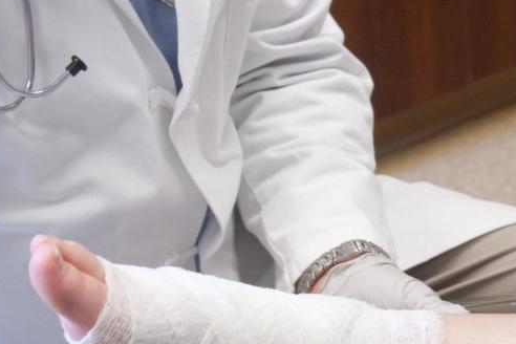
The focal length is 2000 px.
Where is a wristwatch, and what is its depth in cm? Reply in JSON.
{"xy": [336, 260], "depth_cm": 131.9}
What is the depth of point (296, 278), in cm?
133.1
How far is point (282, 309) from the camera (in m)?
1.158
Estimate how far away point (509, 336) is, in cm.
117.0
